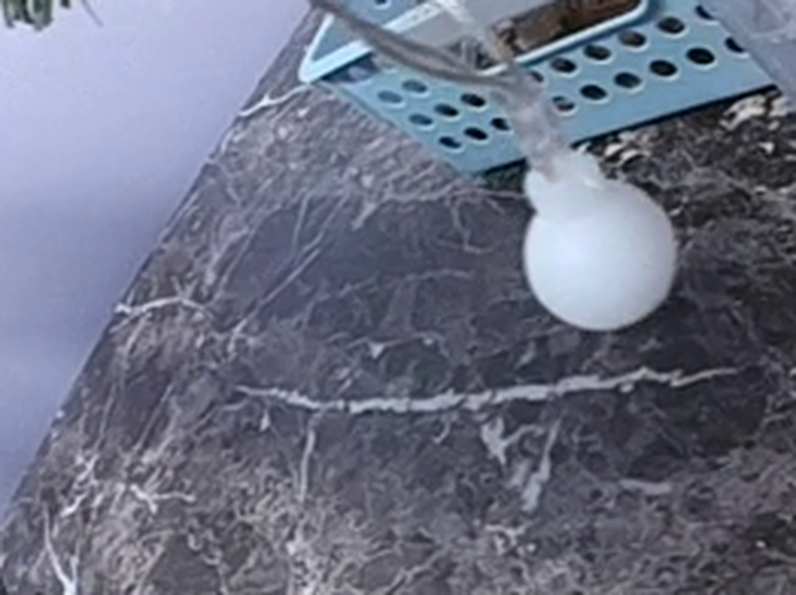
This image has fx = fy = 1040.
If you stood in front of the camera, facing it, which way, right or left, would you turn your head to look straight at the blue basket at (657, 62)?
left
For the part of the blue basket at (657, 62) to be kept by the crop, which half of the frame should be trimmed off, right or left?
left
